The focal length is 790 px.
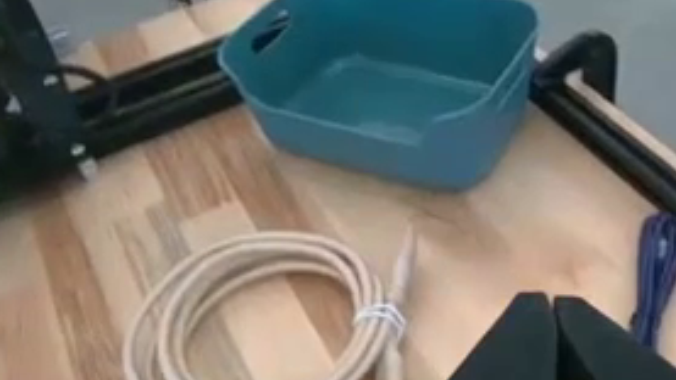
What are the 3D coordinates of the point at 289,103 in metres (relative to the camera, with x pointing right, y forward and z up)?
(-0.035, 0.628, 0.067)

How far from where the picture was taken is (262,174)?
1.928ft

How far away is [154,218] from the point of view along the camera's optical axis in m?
0.58

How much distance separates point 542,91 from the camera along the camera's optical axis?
579 mm

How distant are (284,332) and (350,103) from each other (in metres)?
0.21

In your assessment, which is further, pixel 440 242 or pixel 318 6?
pixel 318 6

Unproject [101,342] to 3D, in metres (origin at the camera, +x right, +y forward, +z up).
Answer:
(-0.138, 0.503, -0.091)

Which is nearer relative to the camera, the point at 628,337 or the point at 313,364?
the point at 628,337

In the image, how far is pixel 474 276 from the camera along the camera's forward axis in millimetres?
480

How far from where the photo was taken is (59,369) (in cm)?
49.5

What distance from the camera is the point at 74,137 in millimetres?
618

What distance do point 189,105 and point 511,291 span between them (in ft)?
1.02

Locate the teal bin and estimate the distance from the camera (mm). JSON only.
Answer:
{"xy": [379, 79], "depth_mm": 631}

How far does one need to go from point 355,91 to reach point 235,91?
96 mm

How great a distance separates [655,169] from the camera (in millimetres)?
499

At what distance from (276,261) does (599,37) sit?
290mm

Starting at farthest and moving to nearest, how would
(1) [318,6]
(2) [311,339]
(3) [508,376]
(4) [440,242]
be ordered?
(1) [318,6], (4) [440,242], (2) [311,339], (3) [508,376]

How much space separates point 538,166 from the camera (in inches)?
21.19
